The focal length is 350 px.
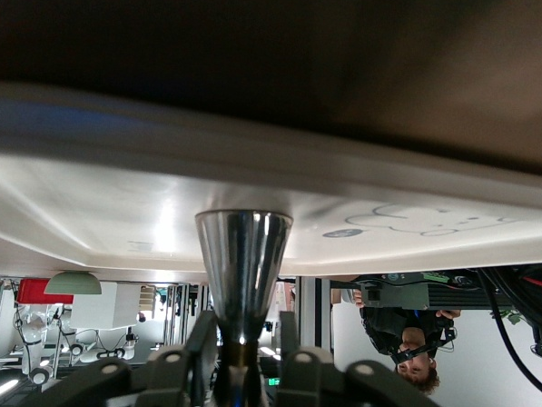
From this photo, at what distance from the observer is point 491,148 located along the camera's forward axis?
86 millimetres

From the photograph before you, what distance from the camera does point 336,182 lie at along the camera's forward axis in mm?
77

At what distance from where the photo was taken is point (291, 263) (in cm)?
34.8

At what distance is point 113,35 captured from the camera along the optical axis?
5.2cm

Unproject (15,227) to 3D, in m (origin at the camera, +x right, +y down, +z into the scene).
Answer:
(-0.094, 0.009, 0.128)

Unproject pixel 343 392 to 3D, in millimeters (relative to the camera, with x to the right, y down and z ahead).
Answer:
(22, 58, 106)

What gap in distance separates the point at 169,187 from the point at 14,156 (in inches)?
1.42

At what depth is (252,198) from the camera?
0.347 ft

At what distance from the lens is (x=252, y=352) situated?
13.0cm

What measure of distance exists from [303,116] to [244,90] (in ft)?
0.048

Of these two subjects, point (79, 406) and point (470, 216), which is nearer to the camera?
point (79, 406)

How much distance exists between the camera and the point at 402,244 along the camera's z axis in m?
0.209

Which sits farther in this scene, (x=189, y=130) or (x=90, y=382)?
(x=90, y=382)

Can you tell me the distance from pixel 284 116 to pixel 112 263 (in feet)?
0.837

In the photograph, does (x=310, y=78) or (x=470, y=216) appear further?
(x=470, y=216)

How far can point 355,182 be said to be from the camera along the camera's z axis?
0.256 ft

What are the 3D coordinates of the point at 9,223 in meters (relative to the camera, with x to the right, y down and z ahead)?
(-0.092, 0.007, 0.122)

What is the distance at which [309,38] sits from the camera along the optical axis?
0.053 metres

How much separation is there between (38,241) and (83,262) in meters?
0.106

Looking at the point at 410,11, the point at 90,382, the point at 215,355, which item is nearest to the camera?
the point at 410,11

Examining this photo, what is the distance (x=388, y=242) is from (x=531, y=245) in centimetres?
6.7

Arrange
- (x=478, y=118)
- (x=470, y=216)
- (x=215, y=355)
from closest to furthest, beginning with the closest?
1. (x=478, y=118)
2. (x=470, y=216)
3. (x=215, y=355)

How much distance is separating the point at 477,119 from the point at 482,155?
2.0cm
